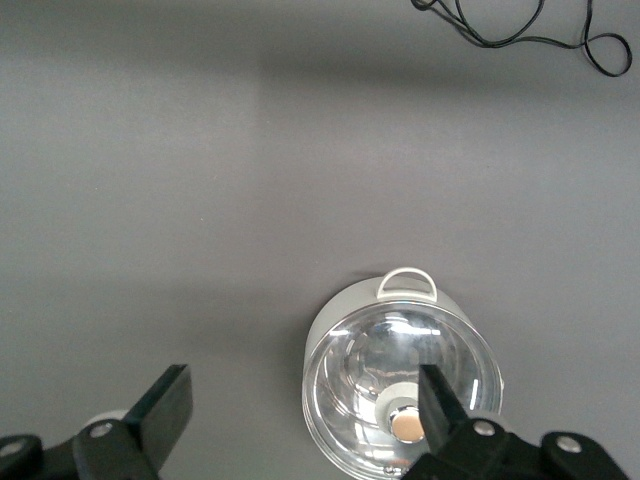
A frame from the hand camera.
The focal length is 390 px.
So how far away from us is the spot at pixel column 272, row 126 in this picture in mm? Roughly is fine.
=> 558
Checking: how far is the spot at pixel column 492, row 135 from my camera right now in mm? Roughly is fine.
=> 552
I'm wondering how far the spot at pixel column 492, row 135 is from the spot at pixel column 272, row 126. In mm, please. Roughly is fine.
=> 316
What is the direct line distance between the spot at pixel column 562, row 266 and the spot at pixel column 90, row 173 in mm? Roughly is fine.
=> 718
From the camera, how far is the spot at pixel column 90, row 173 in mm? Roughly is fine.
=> 572
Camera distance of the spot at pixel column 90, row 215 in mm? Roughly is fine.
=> 581
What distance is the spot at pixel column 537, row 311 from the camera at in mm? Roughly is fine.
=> 583
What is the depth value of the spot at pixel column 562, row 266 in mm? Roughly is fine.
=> 573
